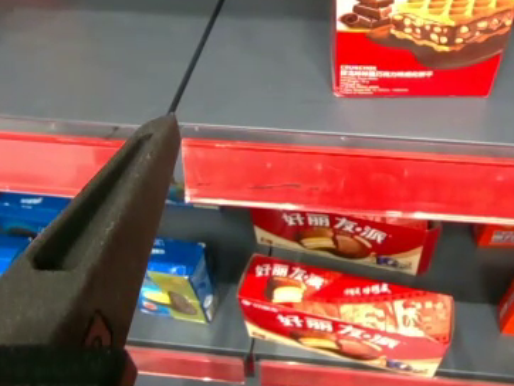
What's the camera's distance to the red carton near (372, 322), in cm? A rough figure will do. 51 centimetres.
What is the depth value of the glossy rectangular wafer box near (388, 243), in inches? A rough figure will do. I'd estimate 24 inches.
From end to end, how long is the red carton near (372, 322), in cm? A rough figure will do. around 24 centimetres
